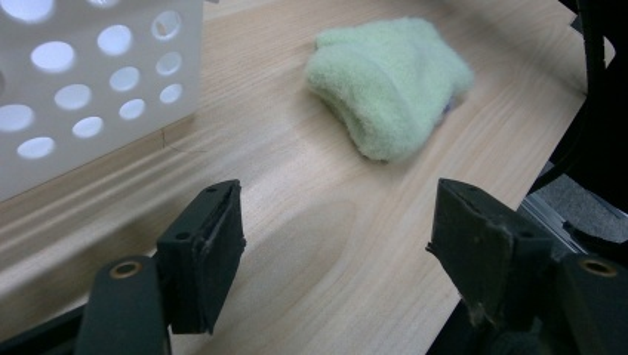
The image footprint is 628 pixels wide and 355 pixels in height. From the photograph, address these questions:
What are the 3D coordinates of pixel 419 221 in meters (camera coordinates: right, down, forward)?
(0.051, 0.021, 0.155)

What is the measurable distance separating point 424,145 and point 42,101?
165 millimetres

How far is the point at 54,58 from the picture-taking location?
0.079 metres

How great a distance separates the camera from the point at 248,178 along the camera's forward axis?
139 mm

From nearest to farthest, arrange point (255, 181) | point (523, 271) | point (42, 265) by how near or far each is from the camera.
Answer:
1. point (523, 271)
2. point (42, 265)
3. point (255, 181)

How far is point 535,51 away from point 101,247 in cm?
34.0

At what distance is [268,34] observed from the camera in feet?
0.612

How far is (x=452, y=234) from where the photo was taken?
8.7cm

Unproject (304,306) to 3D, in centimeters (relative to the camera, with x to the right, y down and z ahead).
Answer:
(-0.4, 4.8, 12.0)

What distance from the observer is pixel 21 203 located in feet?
0.355

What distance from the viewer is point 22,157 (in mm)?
97

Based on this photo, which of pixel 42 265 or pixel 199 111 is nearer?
pixel 42 265

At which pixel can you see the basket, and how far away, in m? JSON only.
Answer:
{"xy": [91, 82], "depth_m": 0.092}

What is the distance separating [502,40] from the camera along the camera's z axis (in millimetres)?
268

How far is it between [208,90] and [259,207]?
6.5cm

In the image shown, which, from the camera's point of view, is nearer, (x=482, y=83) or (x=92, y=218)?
(x=92, y=218)

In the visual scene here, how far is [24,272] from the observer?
3.92 inches

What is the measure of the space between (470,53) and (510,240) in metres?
0.221
